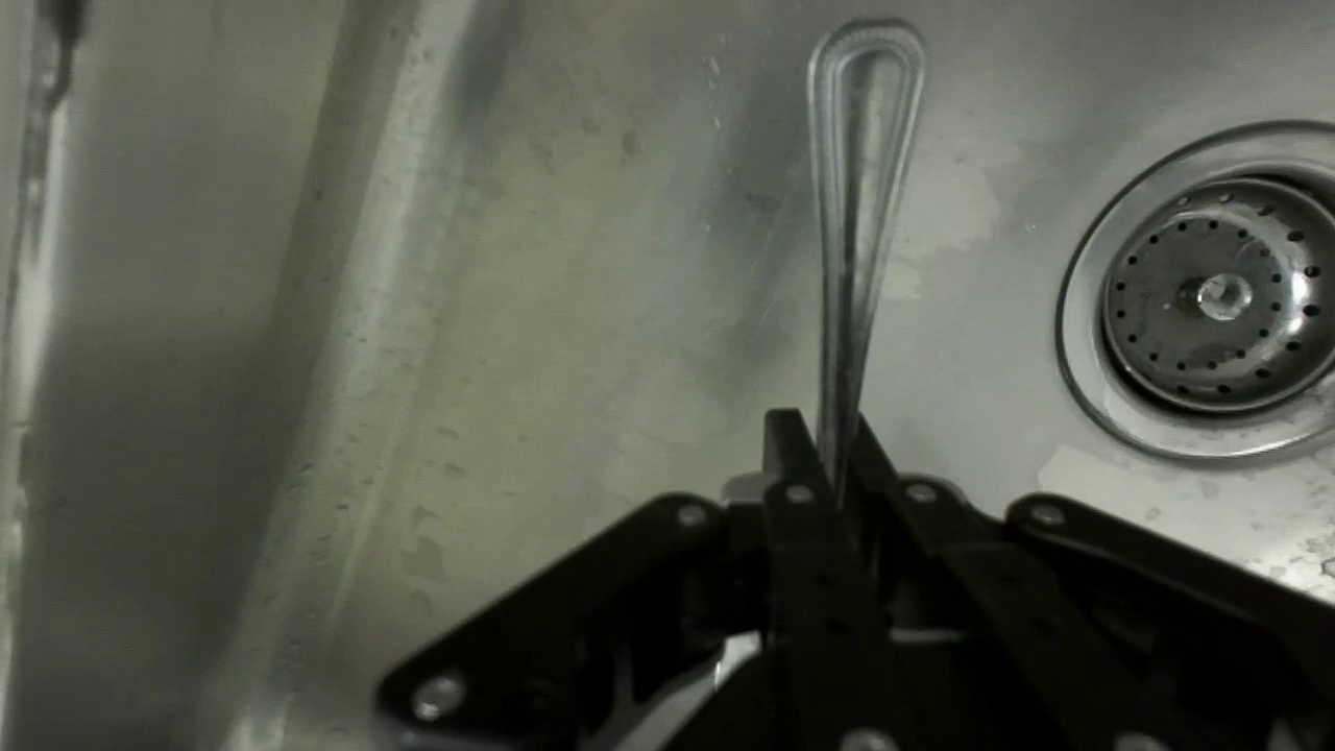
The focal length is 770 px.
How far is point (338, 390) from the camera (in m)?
0.28
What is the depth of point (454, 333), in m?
0.27
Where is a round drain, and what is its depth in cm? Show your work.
Position in the image: (1220, 296)
Opposite edges: (1195, 143), (1195, 459)
Span in the image = 459 - 143 = 316 px
True span ≈ 10.9 cm
Depth = focal length · true span / span in the image = 770 · 10.9 / 316 = 26.6 cm
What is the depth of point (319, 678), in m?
0.33
